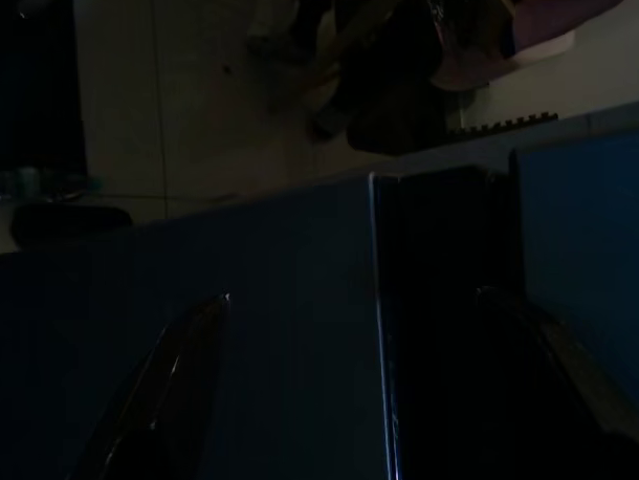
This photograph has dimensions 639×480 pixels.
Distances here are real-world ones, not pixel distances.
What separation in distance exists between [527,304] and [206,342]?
0.071 metres

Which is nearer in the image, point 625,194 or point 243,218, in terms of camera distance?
point 625,194

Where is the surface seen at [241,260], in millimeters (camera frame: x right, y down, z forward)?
(-36, 9, 192)

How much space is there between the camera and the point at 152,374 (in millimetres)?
75

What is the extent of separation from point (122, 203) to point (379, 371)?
0.907m

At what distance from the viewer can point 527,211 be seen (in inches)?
4.46

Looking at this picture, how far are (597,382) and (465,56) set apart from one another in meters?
1.284

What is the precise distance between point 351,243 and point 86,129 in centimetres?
91.5

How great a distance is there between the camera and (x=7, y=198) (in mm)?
746

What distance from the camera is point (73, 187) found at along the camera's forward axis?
0.819m

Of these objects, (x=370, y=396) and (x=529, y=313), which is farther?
(x=370, y=396)

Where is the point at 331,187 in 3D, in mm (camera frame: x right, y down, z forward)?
(4, -21, 163)

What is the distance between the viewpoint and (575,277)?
10.5 centimetres

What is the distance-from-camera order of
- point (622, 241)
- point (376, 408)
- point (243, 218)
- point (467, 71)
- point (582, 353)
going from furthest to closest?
point (467, 71), point (243, 218), point (376, 408), point (622, 241), point (582, 353)

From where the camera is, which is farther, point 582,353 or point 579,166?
point 579,166

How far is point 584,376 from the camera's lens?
7.2 centimetres

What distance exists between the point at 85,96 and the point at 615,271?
1020 mm

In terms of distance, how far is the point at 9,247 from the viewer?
2.481 ft

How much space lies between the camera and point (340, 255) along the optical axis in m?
0.161

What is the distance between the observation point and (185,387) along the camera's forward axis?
0.263 ft

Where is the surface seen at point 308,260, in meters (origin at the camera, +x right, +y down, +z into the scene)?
(-0.005, 0.008, 0.170)

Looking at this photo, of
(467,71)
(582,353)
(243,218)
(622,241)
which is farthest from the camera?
(467,71)

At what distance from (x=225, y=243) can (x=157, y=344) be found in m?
0.121
